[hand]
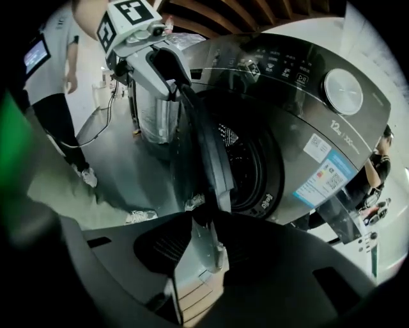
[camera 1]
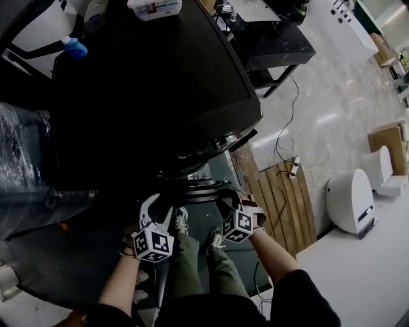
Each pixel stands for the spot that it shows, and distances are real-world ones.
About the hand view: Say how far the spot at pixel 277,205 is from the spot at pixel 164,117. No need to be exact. About 77 cm apart.
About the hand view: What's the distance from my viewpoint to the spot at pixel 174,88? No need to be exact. Estimated at 14 cm.
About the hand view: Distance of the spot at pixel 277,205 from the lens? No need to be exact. Somewhere near 19 cm.
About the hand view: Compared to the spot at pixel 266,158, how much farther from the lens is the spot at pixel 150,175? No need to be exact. 55 cm behind.
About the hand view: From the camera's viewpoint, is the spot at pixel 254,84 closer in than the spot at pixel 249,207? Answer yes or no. yes
